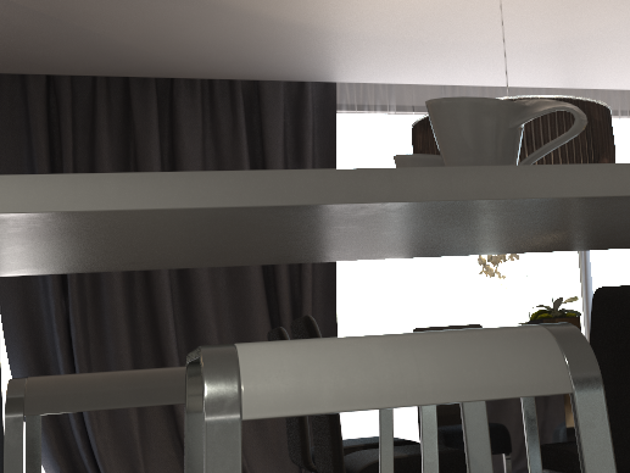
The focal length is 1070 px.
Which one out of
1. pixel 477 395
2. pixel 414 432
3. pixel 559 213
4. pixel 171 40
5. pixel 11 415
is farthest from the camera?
pixel 414 432

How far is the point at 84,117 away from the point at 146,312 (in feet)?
3.87

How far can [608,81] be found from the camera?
673 centimetres

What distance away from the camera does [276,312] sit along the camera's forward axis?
664cm

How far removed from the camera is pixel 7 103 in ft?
20.7

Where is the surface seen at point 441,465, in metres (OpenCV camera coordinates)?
(0.41, 0.75, 3.45)

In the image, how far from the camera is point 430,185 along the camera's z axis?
125 centimetres

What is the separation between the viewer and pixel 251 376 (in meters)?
0.88

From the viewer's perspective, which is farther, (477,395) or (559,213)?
(559,213)

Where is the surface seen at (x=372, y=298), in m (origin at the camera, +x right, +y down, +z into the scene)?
(0.37, 0.39, 6.87)

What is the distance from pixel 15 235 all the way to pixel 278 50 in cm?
459

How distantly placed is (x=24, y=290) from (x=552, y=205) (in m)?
5.27

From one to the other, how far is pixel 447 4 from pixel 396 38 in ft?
1.80

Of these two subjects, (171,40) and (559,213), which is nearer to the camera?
(559,213)

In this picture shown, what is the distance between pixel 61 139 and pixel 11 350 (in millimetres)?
1209

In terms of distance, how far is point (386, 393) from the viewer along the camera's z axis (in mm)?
887

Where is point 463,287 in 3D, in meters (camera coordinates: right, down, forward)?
(0.98, 0.33, 7.00)

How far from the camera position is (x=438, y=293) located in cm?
697

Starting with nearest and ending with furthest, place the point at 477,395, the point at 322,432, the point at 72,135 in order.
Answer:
the point at 477,395 → the point at 322,432 → the point at 72,135

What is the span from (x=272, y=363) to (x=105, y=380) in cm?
104

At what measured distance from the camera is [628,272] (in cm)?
729

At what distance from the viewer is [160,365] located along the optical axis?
6.22m

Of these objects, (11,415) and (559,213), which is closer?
(559,213)
